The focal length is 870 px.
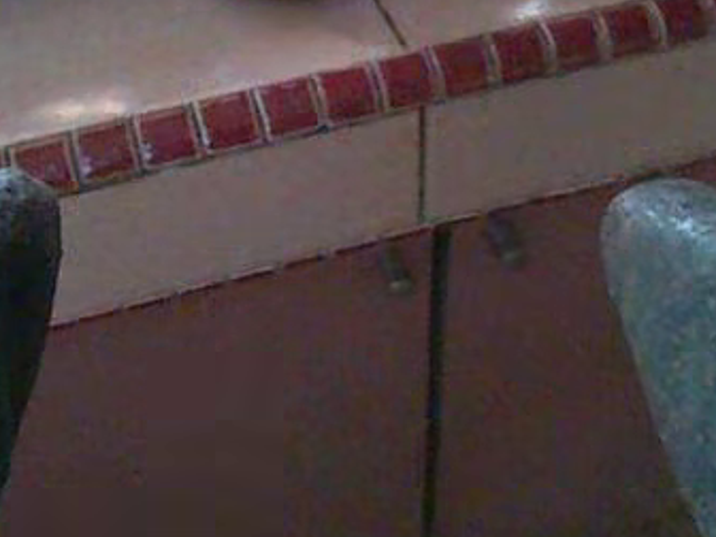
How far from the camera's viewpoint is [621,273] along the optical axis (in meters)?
0.099

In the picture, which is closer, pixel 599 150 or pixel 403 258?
pixel 599 150

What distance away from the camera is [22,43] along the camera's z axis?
28.9 cm

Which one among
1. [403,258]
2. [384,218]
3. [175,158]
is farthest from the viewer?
[403,258]

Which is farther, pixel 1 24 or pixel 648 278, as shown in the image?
pixel 1 24

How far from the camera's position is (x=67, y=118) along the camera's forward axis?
26.3cm

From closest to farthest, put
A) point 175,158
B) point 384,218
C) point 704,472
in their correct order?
point 704,472
point 175,158
point 384,218

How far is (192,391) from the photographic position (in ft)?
1.430

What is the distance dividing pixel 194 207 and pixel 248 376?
0.177 meters

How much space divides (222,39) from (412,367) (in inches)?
9.72

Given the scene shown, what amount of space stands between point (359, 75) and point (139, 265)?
0.322ft

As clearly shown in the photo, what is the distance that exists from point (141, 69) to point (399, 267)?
165 mm

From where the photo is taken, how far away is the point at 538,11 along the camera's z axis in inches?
11.24

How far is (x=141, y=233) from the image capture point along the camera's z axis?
28.0 centimetres

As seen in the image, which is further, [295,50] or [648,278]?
[295,50]

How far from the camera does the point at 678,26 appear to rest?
0.291 meters

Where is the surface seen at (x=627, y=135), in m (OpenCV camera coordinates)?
(0.097, -0.049, 0.318)

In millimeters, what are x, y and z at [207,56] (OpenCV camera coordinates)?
(-50, -71, 279)

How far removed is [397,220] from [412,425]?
250 mm

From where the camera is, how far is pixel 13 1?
30.7cm

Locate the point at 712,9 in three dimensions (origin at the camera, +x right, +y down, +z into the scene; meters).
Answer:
(0.119, -0.087, 0.293)

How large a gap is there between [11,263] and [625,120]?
270mm

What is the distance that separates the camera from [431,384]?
19.90 inches
